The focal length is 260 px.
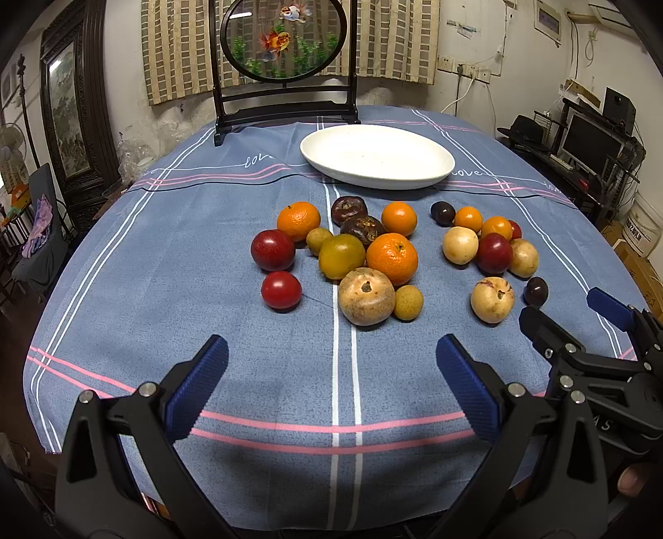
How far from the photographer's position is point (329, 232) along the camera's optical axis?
0.789 ft

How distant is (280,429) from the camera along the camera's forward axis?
127mm

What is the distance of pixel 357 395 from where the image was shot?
148 mm

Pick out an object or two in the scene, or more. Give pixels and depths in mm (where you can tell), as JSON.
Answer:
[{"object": "red tomato", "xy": [281, 290], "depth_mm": 193}, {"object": "black-framed round goldfish screen", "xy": [284, 40]}, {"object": "empty white oval plate", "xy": [377, 155], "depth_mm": 421}, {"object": "tan round fruit", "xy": [366, 295], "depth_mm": 183}, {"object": "blue tablecloth", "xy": [165, 270], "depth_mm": 234}]

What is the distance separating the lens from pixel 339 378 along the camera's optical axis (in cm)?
15.9

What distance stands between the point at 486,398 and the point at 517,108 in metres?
1.755

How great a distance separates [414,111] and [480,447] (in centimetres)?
83.8

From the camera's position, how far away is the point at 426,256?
0.817 ft

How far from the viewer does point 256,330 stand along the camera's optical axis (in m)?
0.189

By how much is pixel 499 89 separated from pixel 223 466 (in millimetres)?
1752

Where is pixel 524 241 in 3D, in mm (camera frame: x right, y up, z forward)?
(214, 23, 222)

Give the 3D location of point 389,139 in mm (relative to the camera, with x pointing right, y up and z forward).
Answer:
(117, 249, 463)

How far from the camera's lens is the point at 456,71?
0.944 meters

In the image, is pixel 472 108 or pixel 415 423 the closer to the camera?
pixel 415 423

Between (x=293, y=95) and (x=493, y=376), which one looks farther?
(x=293, y=95)

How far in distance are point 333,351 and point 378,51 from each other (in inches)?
50.11

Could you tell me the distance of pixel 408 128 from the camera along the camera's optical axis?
554 millimetres

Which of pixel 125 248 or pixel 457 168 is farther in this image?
pixel 457 168
